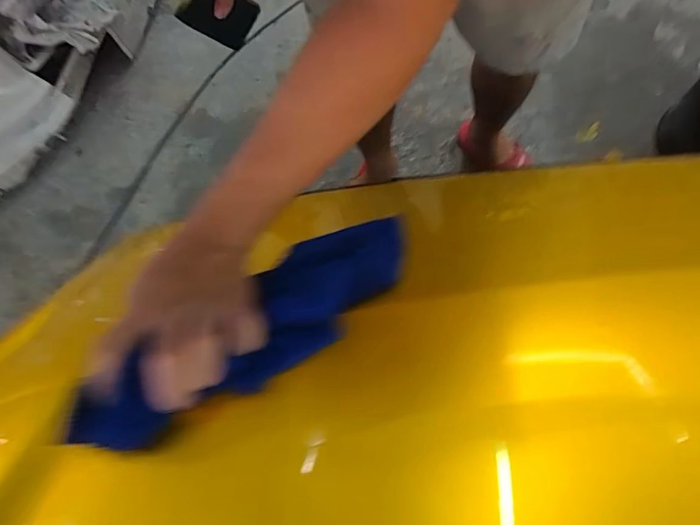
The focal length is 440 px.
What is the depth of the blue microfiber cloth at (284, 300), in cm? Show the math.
Endpoints: (67, 443), (402, 233)
Actual size ≈ 30.7 cm
Apparent size = √((402 − 67)² + (443 − 233)²) = 395 px
Distance from the camera = focal length × actual size / apparent size = 440 × 30.7 / 395 = 34.2 cm
